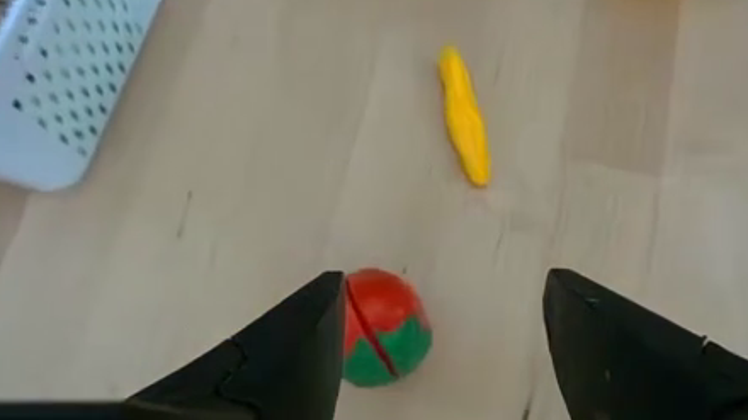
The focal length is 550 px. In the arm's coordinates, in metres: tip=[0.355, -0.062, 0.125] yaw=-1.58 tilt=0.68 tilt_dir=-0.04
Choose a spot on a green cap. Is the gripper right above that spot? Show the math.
Green cap: pixel (383, 325)
Going straight down, the gripper lands at: (408, 341)
Error right in the picture ~ -0.009 m
Error up in the picture ~ 0.005 m
Picture right, in the arm's axes = (cos(yaw), sin(yaw)) = (cos(-1.58), sin(-1.58)) = (-0.009, -1.000)
Picture up, in the arm's axes = (-sin(yaw), cos(yaw)) = (1.000, -0.009)
Move = error right * picture right + error up * picture up = -0.009 * (-0.009, -1.000) + 0.005 * (1.000, -0.009) = (0.005, 0.009) m
New position = tip + move = (0.355, -0.062) + (0.005, 0.009) = (0.360, -0.053) m
Length of the move = sqrt(0.005**2 + 0.009**2) = 0.010 m
Lined up (within 0.02 m)? 0.010 < 0.02, so yes
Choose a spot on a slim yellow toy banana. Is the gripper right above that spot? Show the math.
Slim yellow toy banana: pixel (464, 116)
Going straight down, the gripper lands at: (408, 341)
Error right in the picture ~ 0.028 m
Error up in the picture ~ 0.100 m
Picture right, in the arm's axes = (cos(yaw), sin(yaw)) = (cos(-1.58), sin(-1.58)) = (-0.009, -1.000)
Picture up, in the arm's axes = (-sin(yaw), cos(yaw)) = (1.000, -0.009)
Move = error right * picture right + error up * picture up = 0.028 * (-0.009, -1.000) + 0.100 * (1.000, -0.009) = (0.100, -0.029) m
New position = tip + move = (0.355, -0.062) + (0.100, -0.029) = (0.455, -0.091) m
Length of the move = sqrt(0.100**2 + (-0.029)**2) = 0.104 m
Lined up (within 0.02 m)? 0.104 >= 0.02, so no
